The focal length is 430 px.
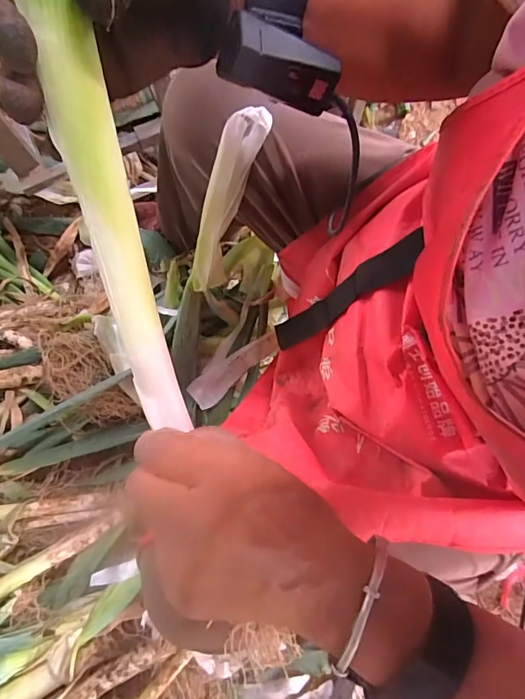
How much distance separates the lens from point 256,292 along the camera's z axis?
59.8 centimetres

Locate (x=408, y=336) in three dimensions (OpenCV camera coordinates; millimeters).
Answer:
(112, -10, 330)

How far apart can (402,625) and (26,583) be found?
0.601 m

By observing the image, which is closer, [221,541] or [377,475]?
[221,541]

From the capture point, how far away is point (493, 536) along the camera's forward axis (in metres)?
0.325

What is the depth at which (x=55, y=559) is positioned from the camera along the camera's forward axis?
603mm

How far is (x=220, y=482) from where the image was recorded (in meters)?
0.191

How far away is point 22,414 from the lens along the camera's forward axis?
670mm

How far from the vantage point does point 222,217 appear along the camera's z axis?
0.461m

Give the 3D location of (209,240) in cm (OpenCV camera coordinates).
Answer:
(-5.9, -12.0, 47.5)

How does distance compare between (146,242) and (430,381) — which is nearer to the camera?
(430,381)

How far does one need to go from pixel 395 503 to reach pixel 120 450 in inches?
19.52

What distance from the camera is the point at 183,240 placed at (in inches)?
26.71

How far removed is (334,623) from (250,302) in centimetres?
44.5

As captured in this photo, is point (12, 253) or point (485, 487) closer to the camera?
point (485, 487)

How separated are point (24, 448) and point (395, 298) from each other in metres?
0.605

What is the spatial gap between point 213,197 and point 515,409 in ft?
1.111

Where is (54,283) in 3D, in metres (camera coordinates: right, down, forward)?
(-0.400, -0.127, 0.828)

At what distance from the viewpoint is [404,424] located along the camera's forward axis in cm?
33.5

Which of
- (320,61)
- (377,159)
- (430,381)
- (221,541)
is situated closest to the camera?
(221,541)

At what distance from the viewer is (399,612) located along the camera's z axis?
0.676 ft

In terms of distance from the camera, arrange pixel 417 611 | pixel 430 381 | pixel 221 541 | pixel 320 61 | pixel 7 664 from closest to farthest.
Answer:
pixel 221 541 < pixel 417 611 < pixel 320 61 < pixel 430 381 < pixel 7 664

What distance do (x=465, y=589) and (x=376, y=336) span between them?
0.786 feet
